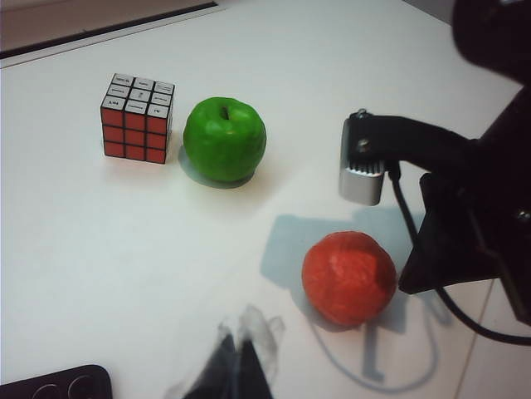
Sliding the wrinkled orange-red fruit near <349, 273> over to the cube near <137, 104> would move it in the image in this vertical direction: up.
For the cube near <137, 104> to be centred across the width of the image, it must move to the right.
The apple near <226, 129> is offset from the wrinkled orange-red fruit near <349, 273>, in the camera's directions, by 3.8 in left, 4.6 in up and 2.6 in forward.
